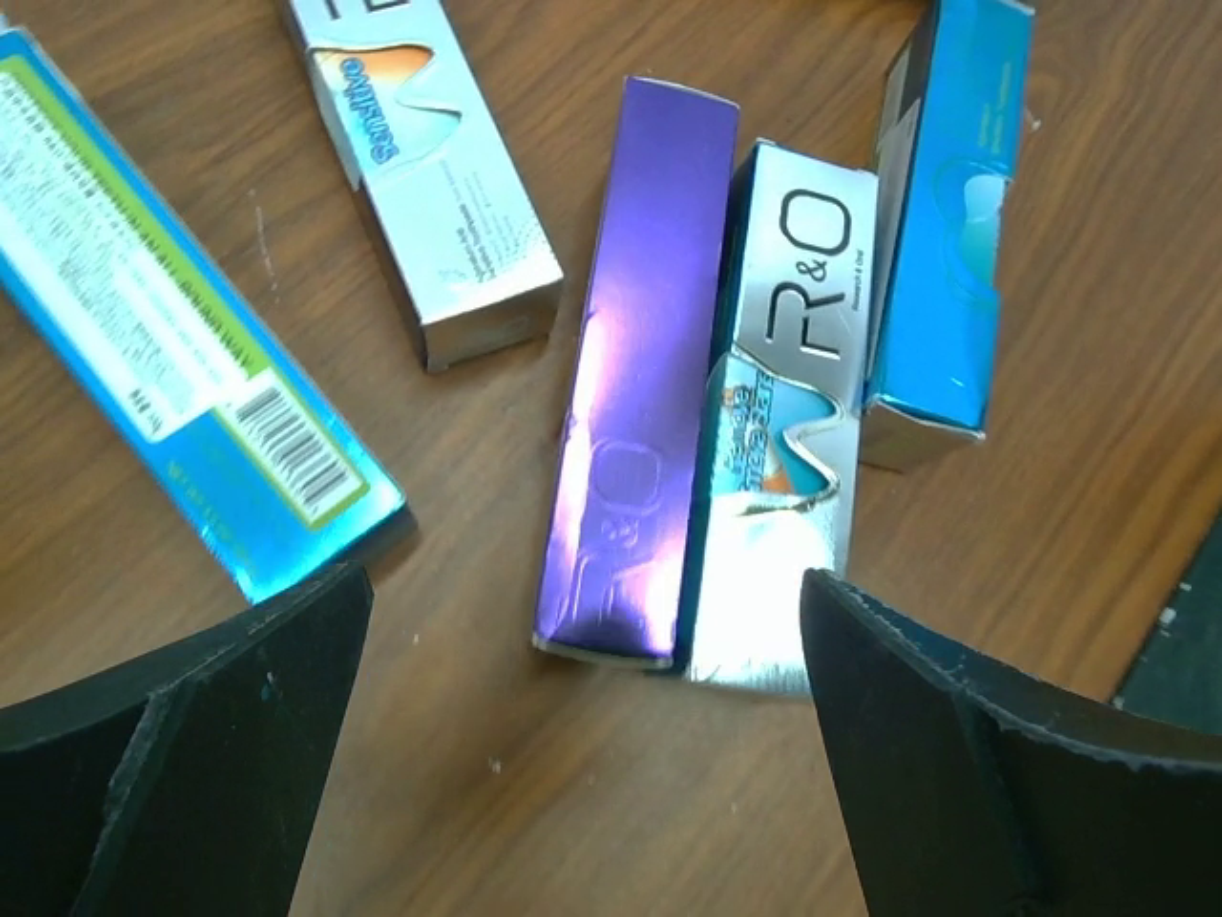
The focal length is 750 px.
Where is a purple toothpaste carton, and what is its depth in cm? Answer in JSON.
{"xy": [617, 539], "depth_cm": 20.8}
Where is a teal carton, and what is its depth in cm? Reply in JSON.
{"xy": [951, 106], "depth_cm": 27.3}
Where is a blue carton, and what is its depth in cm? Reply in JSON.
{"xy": [281, 491], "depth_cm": 20.1}
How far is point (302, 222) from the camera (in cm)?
26.3
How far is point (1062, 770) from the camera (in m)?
0.063
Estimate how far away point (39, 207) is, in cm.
20.7
